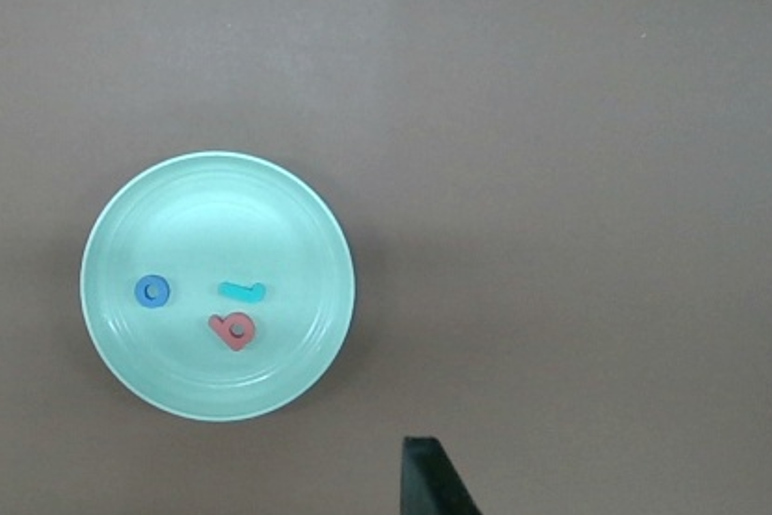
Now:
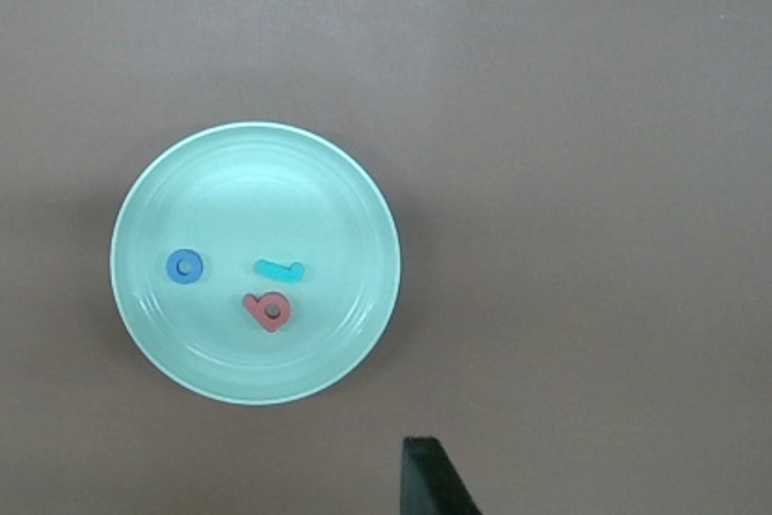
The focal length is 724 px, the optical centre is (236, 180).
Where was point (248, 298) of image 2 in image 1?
[213, 319]
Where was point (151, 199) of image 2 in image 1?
[118, 228]
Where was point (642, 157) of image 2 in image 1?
[579, 169]
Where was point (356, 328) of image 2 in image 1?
[316, 343]
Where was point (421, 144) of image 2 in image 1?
[370, 166]
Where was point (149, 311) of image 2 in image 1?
[120, 335]
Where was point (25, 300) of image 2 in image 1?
[2, 329]
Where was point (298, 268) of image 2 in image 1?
[259, 288]
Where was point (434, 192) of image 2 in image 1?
[384, 211]
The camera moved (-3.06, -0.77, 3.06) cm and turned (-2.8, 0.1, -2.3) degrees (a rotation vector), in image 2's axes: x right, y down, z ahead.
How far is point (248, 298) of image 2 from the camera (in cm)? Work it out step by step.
In image 1: (213, 319)
Lens distortion: small
Corrected for the turn = (213, 319) rotated by (2.8, -0.1, 2.3) degrees = (207, 282)
Disparity in x = 207 - 248 = -41 px
Pixels from centre = 207 - 236 = -29 px
Depth = (focal length × move right - pixels from centre × move ahead) / disparity = (724 × (-3.06) - (-29) × 3.06) / (-41) = (-2215.44 - (-88.74)) / (-41) = -2126.7 / (-41) = 51.9 cm
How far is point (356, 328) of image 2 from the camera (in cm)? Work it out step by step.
In image 1: (316, 343)
Lens distortion: small
Corrected for the turn = (316, 343) rotated by (2.8, -0.1, 2.3) degrees = (308, 309)
Disparity in x = 308 - 356 = -48 px
Pixels from centre = 308 - 236 = 72 px
Depth = (focal length × move right - pixels from centre × move ahead) / disparity = (724 × (-3.06) - 72 × 3.06) / (-48) = (-2215.44 - 220.32) / (-48) = -2435.76 / (-48) = 50.7 cm
